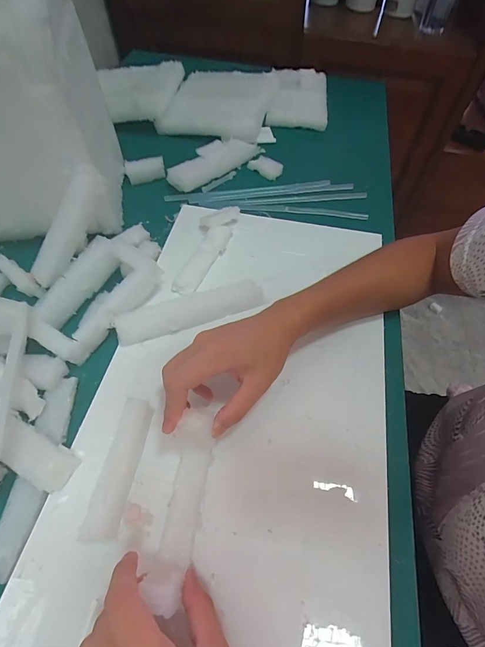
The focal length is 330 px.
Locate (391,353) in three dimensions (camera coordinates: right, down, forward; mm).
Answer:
(180, 37, 380)

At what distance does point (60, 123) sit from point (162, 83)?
1.260 ft

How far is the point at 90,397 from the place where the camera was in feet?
1.177

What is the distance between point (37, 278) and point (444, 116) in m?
0.986

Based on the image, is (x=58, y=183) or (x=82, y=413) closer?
(x=82, y=413)

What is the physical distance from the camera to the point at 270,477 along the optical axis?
0.979 feet

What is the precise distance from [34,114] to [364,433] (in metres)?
0.451

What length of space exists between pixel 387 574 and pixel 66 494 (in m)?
0.284

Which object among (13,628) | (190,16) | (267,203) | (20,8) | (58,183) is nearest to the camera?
(13,628)

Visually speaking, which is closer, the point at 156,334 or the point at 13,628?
the point at 13,628

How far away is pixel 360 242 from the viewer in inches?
18.55

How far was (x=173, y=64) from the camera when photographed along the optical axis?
703mm

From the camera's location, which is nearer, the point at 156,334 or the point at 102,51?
the point at 156,334

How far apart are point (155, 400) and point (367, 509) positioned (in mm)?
229

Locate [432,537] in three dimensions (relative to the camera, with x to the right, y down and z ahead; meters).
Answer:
(0.189, 0.214, 0.299)

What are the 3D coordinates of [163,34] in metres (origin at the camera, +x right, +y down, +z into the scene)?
(-0.183, -0.684, 0.857)

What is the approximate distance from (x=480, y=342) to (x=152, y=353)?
1.347 m

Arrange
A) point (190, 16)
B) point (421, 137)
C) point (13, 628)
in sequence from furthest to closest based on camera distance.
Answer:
point (421, 137) → point (190, 16) → point (13, 628)

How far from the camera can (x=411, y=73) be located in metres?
0.832

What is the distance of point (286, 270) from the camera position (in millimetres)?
452

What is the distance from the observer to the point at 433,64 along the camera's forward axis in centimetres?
85.8

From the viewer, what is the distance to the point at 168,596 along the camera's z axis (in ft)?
0.677

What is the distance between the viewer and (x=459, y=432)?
0.304m
